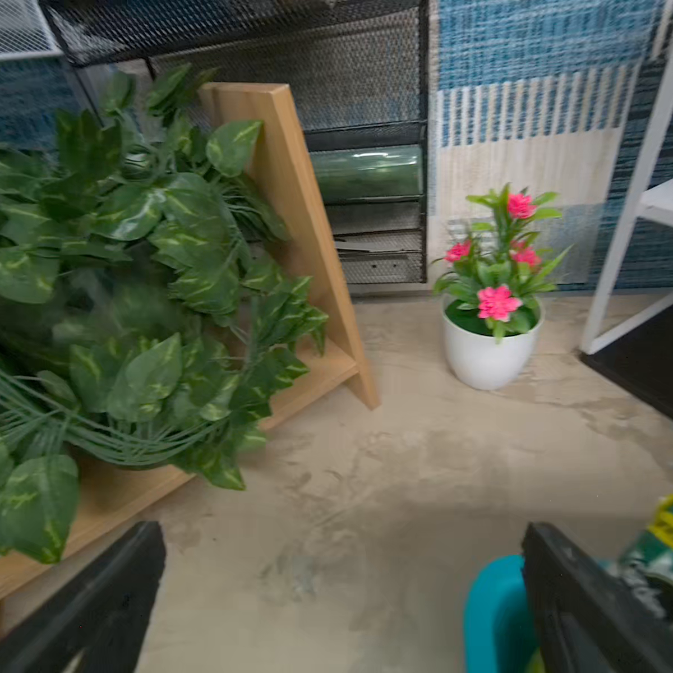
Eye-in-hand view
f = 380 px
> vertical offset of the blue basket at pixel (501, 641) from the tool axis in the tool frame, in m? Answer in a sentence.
For the arm to point straight at the blue basket at pixel (501, 641), its up/down shift in the gripper's frame is 0.109m down.
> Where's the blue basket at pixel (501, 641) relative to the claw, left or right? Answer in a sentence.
To reach the blue basket at pixel (501, 641), the hand has to go right.
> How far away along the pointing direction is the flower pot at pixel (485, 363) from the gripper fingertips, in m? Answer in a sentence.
Counting only the direction the gripper points, the flower pot at pixel (485, 363) is ahead of the jaw tips by 0.265m.
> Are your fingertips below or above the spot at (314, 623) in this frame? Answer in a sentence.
The fingertips appear above the spot at (314, 623) in the frame.
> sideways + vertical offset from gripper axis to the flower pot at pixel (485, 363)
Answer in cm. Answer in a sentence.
Aligning the claw with the flower pot at pixel (485, 363) in the gripper's own frame takes 14.2cm to the right and 11.6cm down.
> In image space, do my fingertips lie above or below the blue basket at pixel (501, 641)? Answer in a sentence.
The fingertips appear above the blue basket at pixel (501, 641) in the frame.
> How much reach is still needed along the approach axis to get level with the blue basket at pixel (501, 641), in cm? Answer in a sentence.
In the pointing direction, the distance still to close between the jaws and the blue basket at pixel (501, 641) is 3.0cm.
